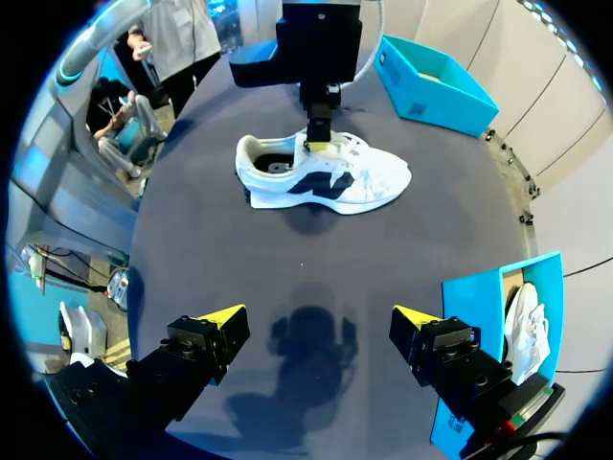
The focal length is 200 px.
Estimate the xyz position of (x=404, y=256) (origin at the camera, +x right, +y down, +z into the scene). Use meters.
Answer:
(0.145, 0.035, 0.322)

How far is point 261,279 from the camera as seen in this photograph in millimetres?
305

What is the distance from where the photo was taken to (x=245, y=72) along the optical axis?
11.8 cm

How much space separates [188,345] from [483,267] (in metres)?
0.474

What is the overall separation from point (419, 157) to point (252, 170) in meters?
0.352

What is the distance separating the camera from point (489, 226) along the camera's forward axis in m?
0.347

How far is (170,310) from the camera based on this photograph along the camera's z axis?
0.913 feet

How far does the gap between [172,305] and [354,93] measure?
0.660 meters

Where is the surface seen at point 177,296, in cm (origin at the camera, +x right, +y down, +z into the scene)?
(-25.7, 11.0, 28.7)

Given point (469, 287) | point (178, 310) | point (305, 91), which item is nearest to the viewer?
point (305, 91)

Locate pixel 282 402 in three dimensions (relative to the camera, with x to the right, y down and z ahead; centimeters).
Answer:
(-6.2, 27.2, 24.3)

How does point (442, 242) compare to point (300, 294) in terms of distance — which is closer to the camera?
point (300, 294)

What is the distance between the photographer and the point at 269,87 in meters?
0.457

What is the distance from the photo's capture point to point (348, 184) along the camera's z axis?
29.5 cm

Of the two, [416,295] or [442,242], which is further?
[442,242]

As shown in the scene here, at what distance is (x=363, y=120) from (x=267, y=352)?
514mm

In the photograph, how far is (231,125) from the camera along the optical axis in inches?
15.99

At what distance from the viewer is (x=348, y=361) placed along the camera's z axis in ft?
0.884

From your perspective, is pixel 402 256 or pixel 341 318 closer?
pixel 341 318

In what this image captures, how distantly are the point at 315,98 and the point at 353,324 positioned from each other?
11.82 inches

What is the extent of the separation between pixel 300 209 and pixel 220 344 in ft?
0.934

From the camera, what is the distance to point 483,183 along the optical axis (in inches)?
15.07

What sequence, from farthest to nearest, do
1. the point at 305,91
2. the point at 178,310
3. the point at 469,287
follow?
1. the point at 469,287
2. the point at 178,310
3. the point at 305,91
